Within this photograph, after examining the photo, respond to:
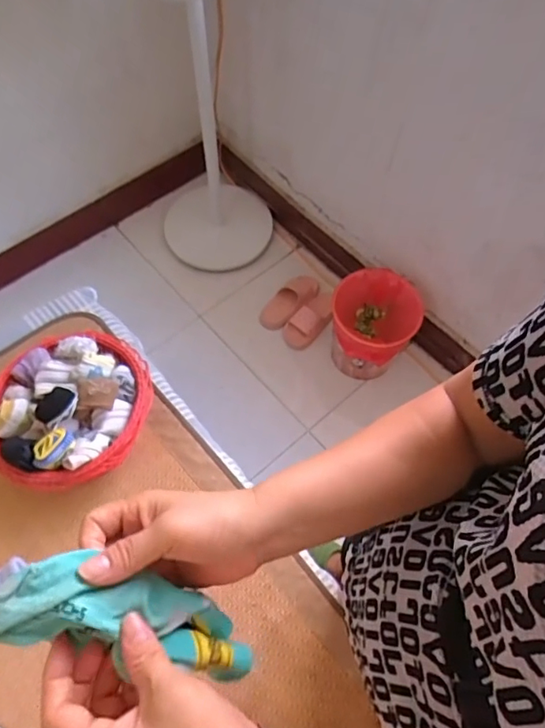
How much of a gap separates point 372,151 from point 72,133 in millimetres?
924

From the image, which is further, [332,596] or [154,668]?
[332,596]

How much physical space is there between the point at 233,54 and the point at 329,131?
38.5 centimetres

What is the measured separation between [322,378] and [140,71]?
3.202ft

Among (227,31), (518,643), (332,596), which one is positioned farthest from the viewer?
(227,31)

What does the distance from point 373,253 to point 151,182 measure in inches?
32.74

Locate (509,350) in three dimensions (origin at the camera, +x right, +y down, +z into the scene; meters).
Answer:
(0.153, -0.009, 0.330)

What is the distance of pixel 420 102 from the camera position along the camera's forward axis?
135.9cm

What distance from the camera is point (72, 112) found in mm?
1457

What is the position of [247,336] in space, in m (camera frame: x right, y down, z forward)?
(-0.076, -0.082, 1.531)

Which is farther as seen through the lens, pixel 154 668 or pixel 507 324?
pixel 507 324

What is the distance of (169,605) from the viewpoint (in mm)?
335

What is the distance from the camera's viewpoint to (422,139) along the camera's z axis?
1.492 m

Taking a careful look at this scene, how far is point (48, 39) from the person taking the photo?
4.332 ft

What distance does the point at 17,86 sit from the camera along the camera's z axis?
4.380 ft

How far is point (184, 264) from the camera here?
5.492 feet

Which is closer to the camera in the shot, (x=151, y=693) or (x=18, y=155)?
(x=151, y=693)

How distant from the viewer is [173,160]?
1.717 m

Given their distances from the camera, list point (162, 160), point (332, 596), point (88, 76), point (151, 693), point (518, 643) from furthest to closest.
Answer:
point (162, 160), point (88, 76), point (332, 596), point (151, 693), point (518, 643)

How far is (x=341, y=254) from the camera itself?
1585 mm

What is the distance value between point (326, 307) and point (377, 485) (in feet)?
3.847

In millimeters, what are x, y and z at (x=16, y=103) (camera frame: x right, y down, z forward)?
(-679, -693, 1342)

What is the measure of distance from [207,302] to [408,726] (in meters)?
1.337
